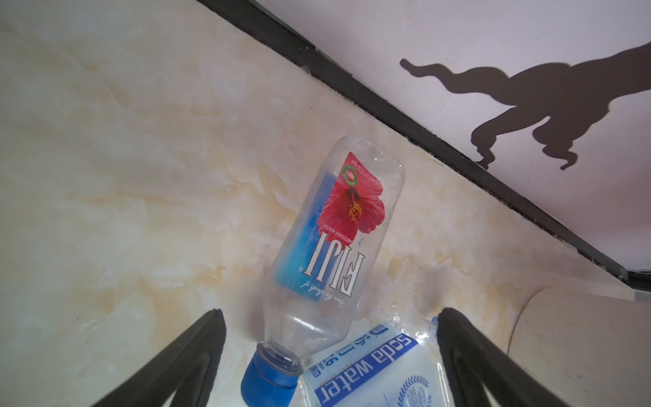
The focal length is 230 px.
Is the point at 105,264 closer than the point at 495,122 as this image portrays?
Yes

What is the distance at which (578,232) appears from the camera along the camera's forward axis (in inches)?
16.36

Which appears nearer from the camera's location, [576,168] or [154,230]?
[154,230]

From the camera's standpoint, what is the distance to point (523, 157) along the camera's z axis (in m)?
0.281

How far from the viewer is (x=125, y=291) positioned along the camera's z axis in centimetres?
13.2

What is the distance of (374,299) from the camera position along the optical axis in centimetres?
20.3

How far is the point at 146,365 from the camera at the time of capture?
0.064 metres

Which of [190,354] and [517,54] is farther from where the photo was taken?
[517,54]

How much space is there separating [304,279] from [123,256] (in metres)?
0.108

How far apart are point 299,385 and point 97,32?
253 mm

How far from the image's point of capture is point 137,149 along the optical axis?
139mm

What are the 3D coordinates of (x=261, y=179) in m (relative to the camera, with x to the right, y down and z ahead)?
(-0.051, -0.010, 0.169)

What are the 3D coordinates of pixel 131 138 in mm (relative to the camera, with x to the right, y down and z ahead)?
(-121, -31, 138)

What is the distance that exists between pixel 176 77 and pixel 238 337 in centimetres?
16.9

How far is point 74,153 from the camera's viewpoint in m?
0.127

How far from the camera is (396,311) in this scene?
211 mm

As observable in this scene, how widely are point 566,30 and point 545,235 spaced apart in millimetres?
290
